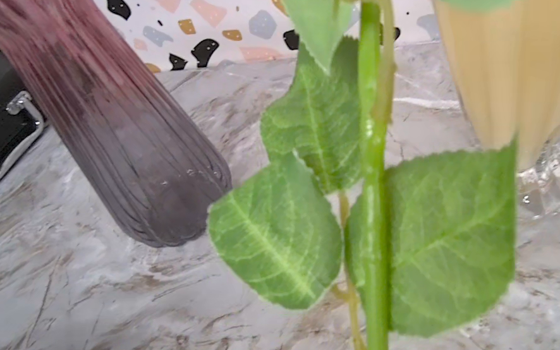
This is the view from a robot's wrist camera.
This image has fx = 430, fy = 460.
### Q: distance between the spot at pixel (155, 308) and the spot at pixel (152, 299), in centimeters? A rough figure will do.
1 centimeter.

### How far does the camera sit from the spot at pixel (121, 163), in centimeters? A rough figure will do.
36 centimeters.

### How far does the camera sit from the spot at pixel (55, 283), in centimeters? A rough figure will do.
43 centimeters.

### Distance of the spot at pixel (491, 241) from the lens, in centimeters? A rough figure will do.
7 centimeters.

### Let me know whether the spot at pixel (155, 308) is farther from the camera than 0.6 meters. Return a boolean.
False

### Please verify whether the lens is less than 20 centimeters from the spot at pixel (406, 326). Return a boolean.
True

